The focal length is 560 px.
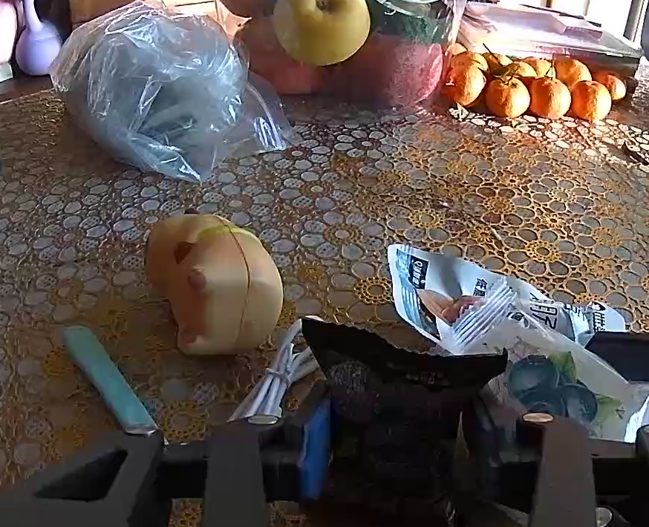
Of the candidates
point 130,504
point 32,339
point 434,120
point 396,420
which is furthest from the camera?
point 434,120

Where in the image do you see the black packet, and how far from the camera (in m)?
(405, 398), 0.134 m

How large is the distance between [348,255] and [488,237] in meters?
0.077

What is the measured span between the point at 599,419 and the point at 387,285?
0.131 meters

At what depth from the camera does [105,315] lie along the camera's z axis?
24.3 centimetres

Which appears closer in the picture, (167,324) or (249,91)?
(167,324)

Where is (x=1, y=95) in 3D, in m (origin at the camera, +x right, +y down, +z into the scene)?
(-0.920, -0.459, 1.323)

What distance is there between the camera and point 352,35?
0.352 m

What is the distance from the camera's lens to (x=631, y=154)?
0.372m

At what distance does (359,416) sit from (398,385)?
0.042 ft

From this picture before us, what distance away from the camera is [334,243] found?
11.27 inches

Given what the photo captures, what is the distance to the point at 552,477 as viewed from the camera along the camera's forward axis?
0.074 m

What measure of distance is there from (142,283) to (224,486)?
0.198m

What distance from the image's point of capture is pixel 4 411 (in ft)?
0.651

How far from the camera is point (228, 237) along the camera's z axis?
0.210 metres

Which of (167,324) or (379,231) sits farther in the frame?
(379,231)

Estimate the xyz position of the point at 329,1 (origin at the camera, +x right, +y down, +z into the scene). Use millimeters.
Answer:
(-1, -172, 338)

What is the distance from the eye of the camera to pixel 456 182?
0.333m
